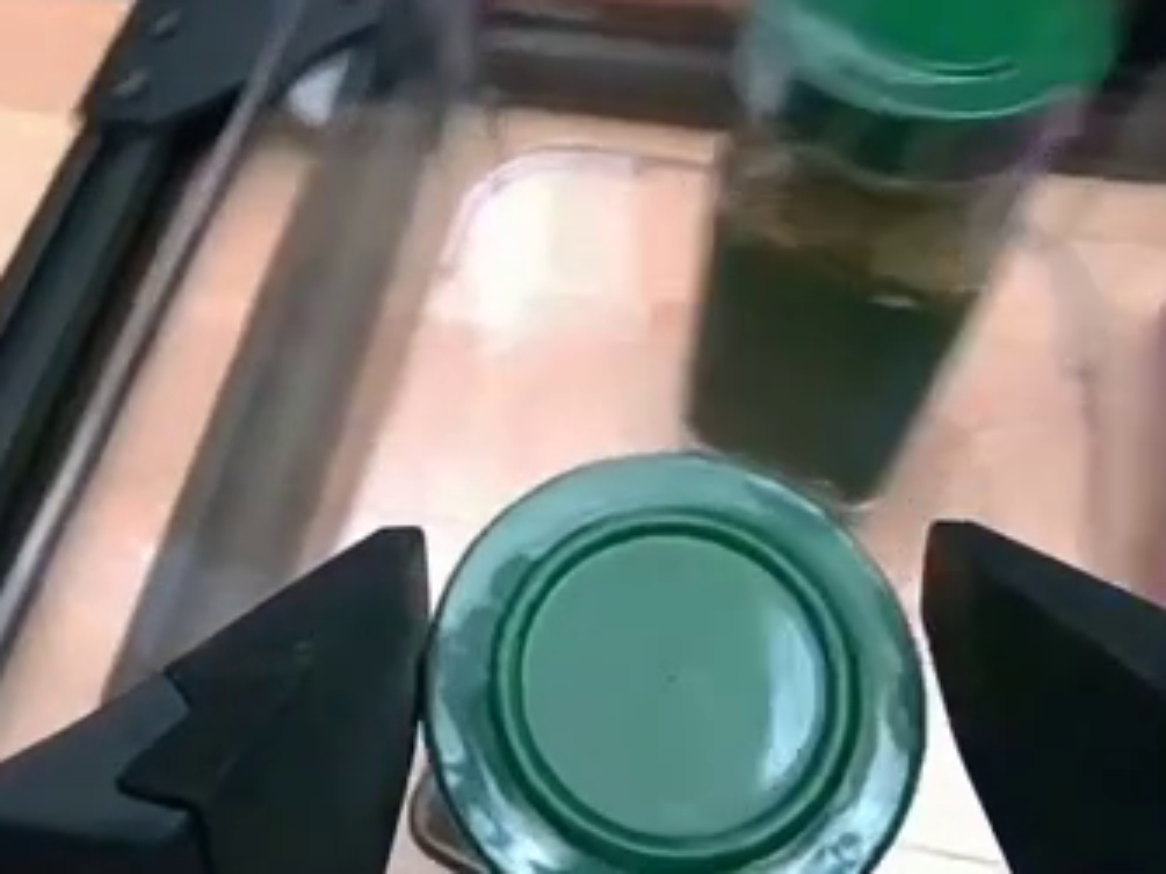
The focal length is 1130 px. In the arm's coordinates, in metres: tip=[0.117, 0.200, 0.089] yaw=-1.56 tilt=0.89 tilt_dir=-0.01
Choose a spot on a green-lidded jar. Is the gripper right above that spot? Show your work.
Green-lidded jar: at (676, 694)
Where the gripper would land: (660, 580)
Offset right in the image ≈ -0.001 m
Offset up in the image ≈ -0.015 m
Image right, in the arm's axes = (cos(yaw), sin(yaw)) = (cos(-1.56), sin(-1.56)) = (0.011, -1.000)
Image up, in the arm's axes = (-sin(yaw), cos(yaw)) = (1.000, 0.011)
Move = offset right * image right + offset up * image up = -0.001 * (0.011, -1.000) + (-0.015) * (1.000, 0.011) = (-0.015, 0.001) m
Goal = tip + move = (0.117, 0.200) + (-0.015, 0.001) = (0.102, 0.201) m
Distance to move = sqrt((-0.015)^2 + 0.001^2) = 0.015 m
Lined up (within 0.02 m)? 0.015 < 0.02, so yes
